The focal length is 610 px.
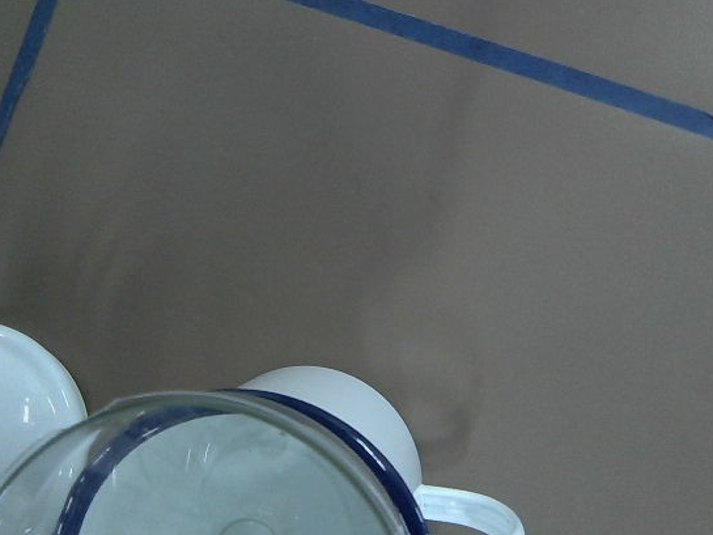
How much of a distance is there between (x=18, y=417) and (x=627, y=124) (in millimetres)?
305

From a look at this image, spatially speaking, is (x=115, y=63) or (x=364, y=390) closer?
(x=364, y=390)

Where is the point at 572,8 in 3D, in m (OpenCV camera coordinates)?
(0.093, -0.112, 0.261)

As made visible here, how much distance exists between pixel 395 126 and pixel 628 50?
10.4 centimetres

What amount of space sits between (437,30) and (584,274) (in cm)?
12.4

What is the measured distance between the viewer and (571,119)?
26.1 cm

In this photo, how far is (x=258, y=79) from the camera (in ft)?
0.913

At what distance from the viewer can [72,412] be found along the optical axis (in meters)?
0.283

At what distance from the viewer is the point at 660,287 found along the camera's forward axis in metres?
0.255

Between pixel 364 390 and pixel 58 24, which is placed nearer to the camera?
pixel 364 390

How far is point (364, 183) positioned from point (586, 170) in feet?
0.316

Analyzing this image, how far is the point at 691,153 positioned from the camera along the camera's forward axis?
0.254 meters

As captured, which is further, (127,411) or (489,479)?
(489,479)

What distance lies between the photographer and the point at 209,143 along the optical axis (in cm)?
28.1

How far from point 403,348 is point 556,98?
127mm

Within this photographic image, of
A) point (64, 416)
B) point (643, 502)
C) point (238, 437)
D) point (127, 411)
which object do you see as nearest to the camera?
point (238, 437)

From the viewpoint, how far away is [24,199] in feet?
0.958

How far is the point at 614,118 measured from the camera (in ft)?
0.848

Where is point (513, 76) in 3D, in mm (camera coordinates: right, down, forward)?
(68, -83, 264)

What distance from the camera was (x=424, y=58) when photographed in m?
0.269

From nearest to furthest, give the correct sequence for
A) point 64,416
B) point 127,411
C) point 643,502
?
point 127,411 < point 643,502 < point 64,416

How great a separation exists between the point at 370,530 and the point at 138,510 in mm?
74

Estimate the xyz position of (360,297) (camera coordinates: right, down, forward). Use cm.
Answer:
(0.2, 1.3, 27.1)
